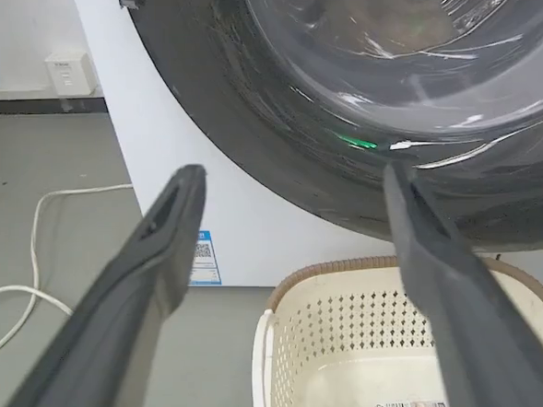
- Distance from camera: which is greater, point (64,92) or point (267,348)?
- Point (64,92)
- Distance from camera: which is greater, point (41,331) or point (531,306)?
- Point (41,331)
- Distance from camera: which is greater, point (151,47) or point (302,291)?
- Point (302,291)
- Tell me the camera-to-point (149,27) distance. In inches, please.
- Around 14.9 in
